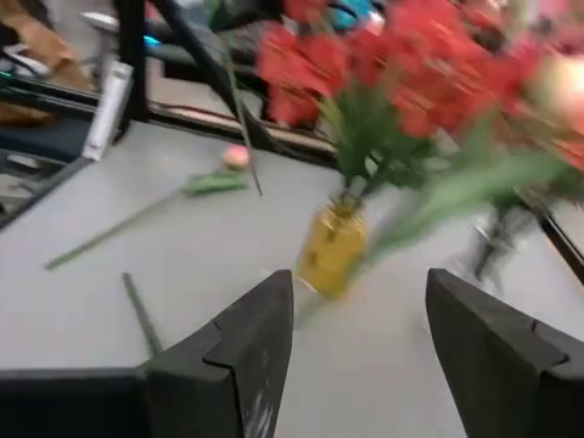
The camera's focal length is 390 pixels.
Is the gripper going to be short of the yellow vase even after moving 0.16 m in the direction it points?
=> Yes.
